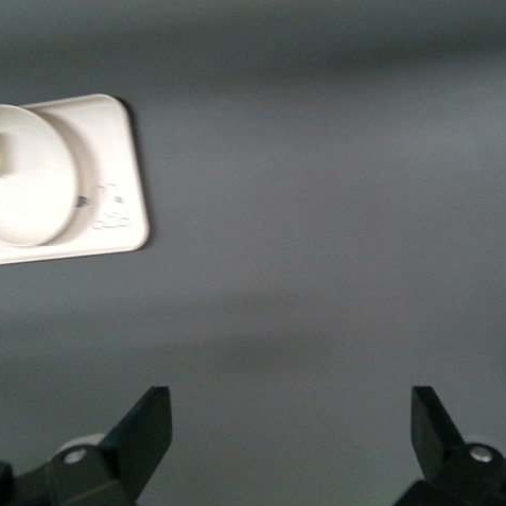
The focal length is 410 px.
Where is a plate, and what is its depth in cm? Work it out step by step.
Position in the image: (21, 206)
Edges: (23, 108), (23, 245)
Apparent size = 245 − 108 = 137 px
Real size ≈ 20.1 cm
Distance from the camera = focal length × real size ÷ apparent size = 410 × 20.1 ÷ 137 = 60.2 cm
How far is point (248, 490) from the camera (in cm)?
67.3
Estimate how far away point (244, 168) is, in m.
0.572
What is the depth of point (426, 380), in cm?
60.3
